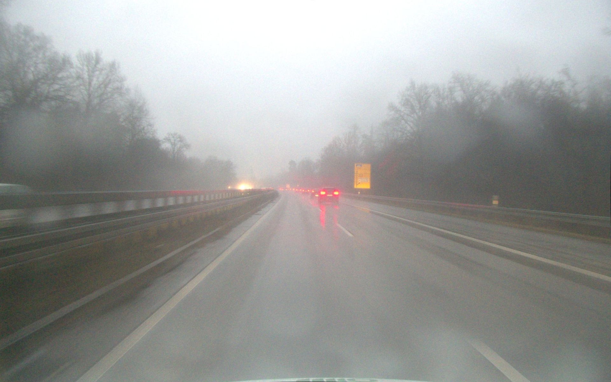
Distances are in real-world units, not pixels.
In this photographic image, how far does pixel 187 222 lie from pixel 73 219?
955 centimetres

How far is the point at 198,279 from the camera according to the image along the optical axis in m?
8.53

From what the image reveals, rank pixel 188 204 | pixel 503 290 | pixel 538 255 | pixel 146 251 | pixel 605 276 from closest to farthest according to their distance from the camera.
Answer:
pixel 503 290, pixel 605 276, pixel 146 251, pixel 538 255, pixel 188 204

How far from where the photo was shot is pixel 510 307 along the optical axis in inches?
269

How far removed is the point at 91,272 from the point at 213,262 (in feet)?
9.21

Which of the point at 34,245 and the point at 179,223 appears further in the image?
the point at 179,223

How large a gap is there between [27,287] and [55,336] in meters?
1.94

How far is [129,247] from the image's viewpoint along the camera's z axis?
38.4 feet

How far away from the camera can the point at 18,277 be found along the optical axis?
7855 mm

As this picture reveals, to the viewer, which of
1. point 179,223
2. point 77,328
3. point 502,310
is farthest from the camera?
point 179,223

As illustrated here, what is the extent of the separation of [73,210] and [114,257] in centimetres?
167

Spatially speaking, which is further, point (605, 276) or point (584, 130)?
point (584, 130)

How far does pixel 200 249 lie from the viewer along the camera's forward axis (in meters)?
12.9

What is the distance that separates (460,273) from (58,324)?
21.9 feet

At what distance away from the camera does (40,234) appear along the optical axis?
6.96 m

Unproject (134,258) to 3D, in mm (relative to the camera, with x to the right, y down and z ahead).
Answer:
(-3421, 1307, 9989)

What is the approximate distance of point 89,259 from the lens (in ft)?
32.3

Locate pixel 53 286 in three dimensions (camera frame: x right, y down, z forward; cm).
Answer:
(-365, 133, 729)

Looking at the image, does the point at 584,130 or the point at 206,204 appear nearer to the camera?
the point at 206,204

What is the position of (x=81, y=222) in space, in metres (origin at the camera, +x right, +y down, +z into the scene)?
(-4.42, 0.64, 9.91)

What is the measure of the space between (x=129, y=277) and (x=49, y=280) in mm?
1123

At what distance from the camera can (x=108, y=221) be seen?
30.5 feet

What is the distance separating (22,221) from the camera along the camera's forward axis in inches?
289
